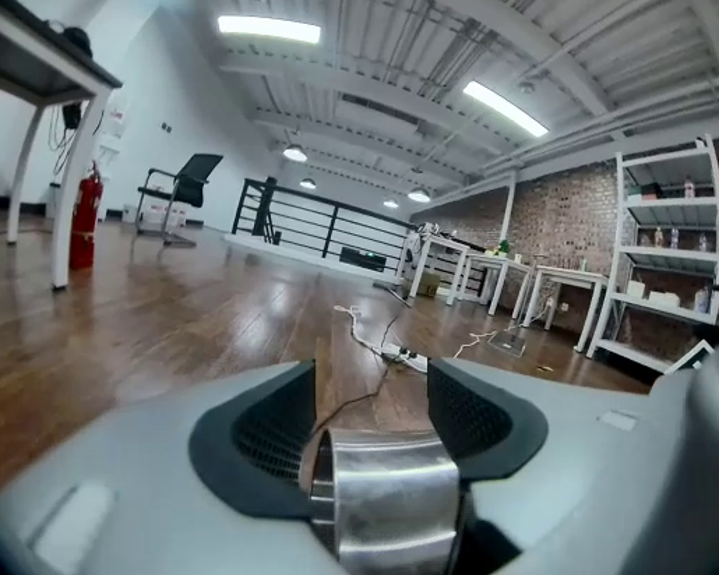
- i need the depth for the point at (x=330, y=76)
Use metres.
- Somewhere near 2.192 metres.
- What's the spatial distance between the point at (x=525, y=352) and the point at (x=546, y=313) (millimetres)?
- Estimated: 1812 millimetres.
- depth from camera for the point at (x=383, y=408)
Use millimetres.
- It's about 525 millimetres away.
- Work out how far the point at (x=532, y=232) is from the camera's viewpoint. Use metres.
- 2.668 metres.
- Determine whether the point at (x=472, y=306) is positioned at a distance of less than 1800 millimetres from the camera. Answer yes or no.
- No
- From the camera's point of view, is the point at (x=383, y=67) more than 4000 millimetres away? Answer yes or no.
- No
